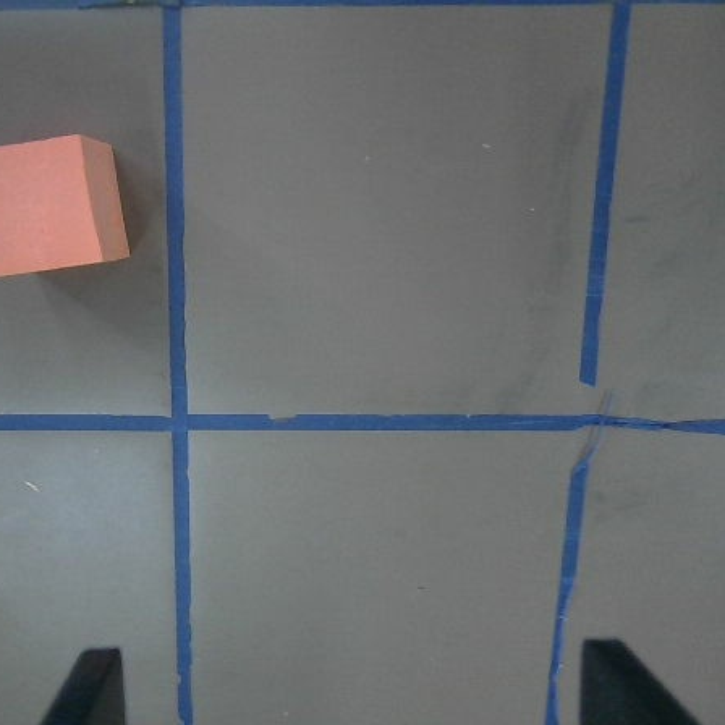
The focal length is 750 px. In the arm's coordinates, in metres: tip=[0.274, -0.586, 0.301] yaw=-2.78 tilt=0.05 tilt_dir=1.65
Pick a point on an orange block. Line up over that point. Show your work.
Orange block: pixel (49, 206)
Spot straight below the gripper: (321, 414)
Offset right in the picture: about -0.134 m
Offset up in the picture: about 0.119 m
Picture right, in the arm's axes = (cos(yaw), sin(yaw)) = (cos(-2.78), sin(-2.78)) = (-0.935, -0.354)
Picture up, in the arm's axes = (-sin(yaw), cos(yaw)) = (0.354, -0.935)
Move = offset right * picture right + offset up * picture up = -0.134 * (-0.935, -0.354) + 0.119 * (0.354, -0.935) = (0.167, -0.064) m
New position = tip + move = (0.274, -0.586) + (0.167, -0.064) = (0.441, -0.650) m
Length of the move = sqrt(0.167^2 + (-0.064)^2) = 0.179 m
Already lined up (within 0.02 m)? 0.179 >= 0.02, so no
